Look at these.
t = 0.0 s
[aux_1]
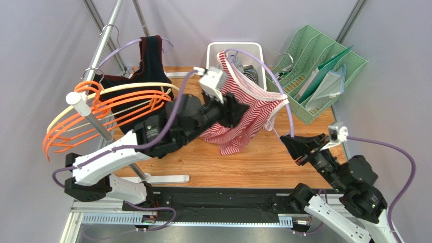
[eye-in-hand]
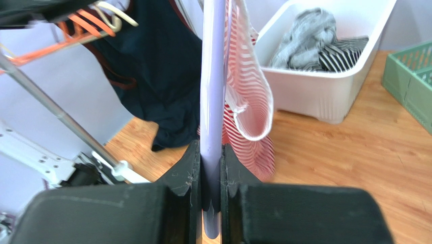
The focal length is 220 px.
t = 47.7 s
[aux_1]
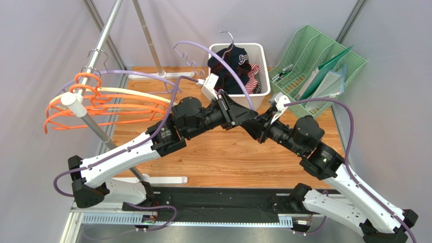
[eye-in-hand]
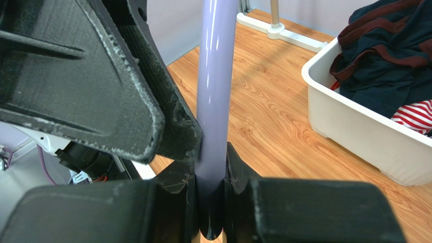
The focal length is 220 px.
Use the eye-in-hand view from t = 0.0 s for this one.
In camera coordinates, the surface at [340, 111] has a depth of 0.48 meters.
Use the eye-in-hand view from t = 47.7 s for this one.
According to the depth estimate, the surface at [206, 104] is 0.07 meters from the camera.
